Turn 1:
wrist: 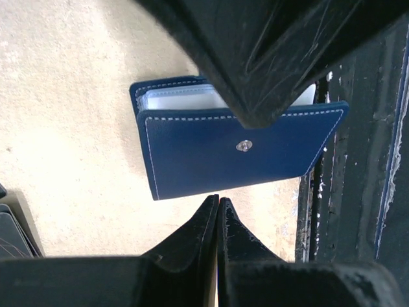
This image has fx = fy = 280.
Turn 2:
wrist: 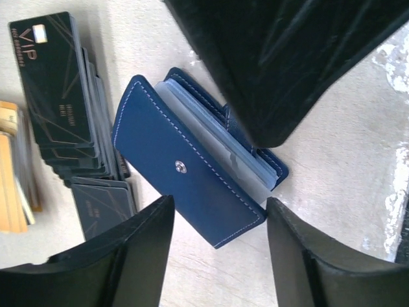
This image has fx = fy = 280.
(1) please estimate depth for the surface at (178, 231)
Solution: 22.2 cm
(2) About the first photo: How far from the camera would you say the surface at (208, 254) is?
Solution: 7.5 cm
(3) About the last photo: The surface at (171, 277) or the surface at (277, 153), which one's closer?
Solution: the surface at (277, 153)
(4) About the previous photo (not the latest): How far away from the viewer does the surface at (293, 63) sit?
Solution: 7.7 cm
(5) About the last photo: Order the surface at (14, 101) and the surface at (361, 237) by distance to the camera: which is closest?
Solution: the surface at (361, 237)
